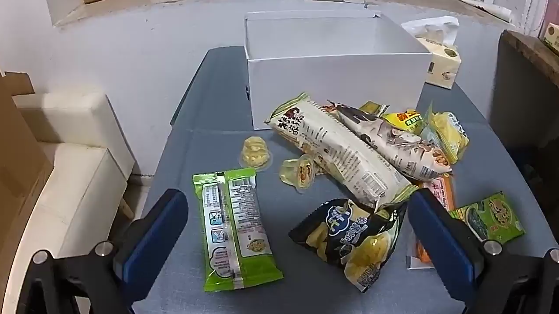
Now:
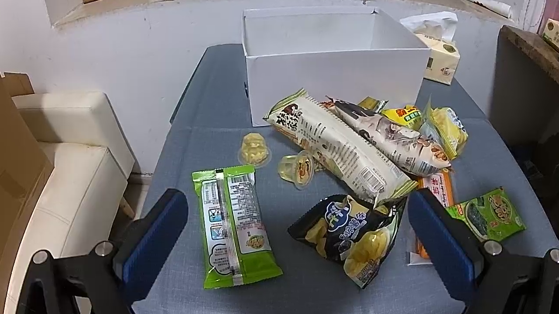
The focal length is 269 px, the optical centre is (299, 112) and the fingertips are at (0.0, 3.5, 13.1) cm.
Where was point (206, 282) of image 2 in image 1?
[206, 285]
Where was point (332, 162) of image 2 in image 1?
[333, 166]
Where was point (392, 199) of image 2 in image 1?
[393, 203]
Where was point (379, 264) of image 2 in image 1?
[379, 268]
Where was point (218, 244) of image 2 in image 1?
[219, 247]
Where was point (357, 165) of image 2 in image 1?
[358, 170]
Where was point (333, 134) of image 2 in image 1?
[335, 138]
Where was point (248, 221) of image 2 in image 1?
[248, 225]
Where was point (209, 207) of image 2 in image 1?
[209, 210]
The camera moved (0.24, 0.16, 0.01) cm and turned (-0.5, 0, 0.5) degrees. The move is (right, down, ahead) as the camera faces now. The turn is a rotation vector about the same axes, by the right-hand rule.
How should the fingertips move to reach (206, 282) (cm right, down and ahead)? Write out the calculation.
Same point in image 1: (206, 285)
Lens distortion: too large to triangulate
Estimated depth ≈ 21.6 cm
Right of the camera ≈ -9.3 cm
Down from the camera ≈ 16.8 cm
From the fingertips = (right, down, depth) − fingertips = (-9.3, 16.8, 21.6) − (0.0, 3.5, 13.1) = (-9.3, 13.3, 8.5) cm
Between the fingers? no
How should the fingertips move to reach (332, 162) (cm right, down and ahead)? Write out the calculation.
Same point in image 1: (333, 166)
Lens distortion: small
With the camera's turn undone = (333, 166) rotated by (0.5, 0, -0.5) degrees = (333, 163)
Parallax in x = 333 − 332 = 1 px, too small to triangulate
Estimated depth ≈ 29.6 cm
Right of the camera = (x − centre x) × depth / focal length = (332 − 299) × 29.6 / 269 = 3.6 cm
Down from the camera = (y − centre y) × depth / focal length = (162 − 112) × 29.6 / 269 = 5.5 cm
From the fingertips = (right, down, depth) − fingertips = (3.6, 5.5, 29.6) − (0.0, 3.5, 13.1) = (3.6, 2.0, 16.5) cm
Between the fingers? no
